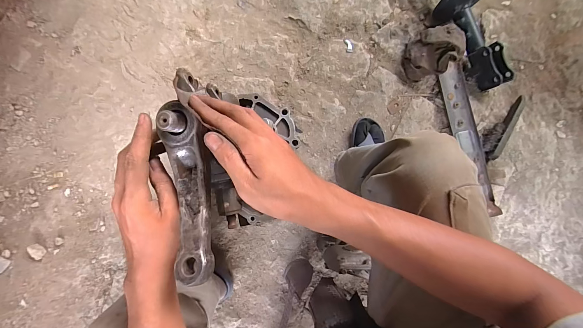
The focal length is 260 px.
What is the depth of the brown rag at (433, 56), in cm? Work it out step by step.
Edge pixels: (401, 61), (465, 39)
Real span ≈ 20.9 cm
Span in pixels = √((465 − 401)² + (61 − 39)²) = 68 px
Depth = focal length × real span ÷ span in pixels = 260 × 20.9 ÷ 68 = 79.9 cm
